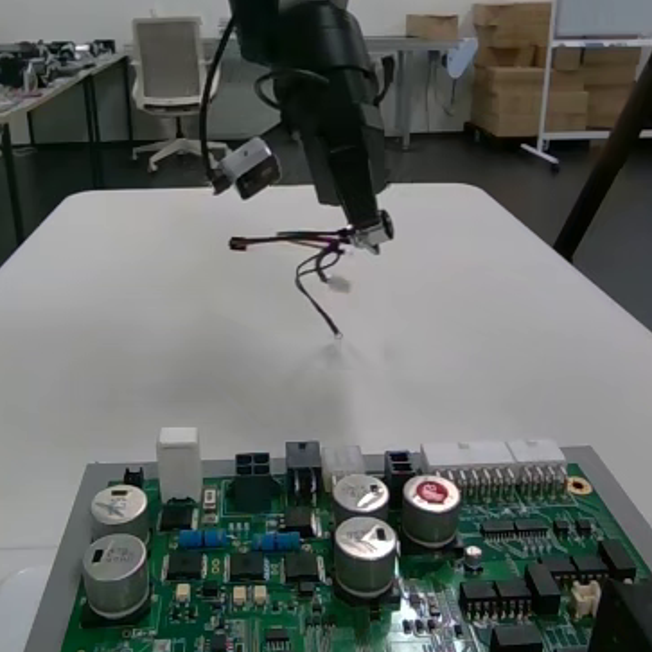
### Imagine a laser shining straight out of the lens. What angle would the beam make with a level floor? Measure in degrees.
25

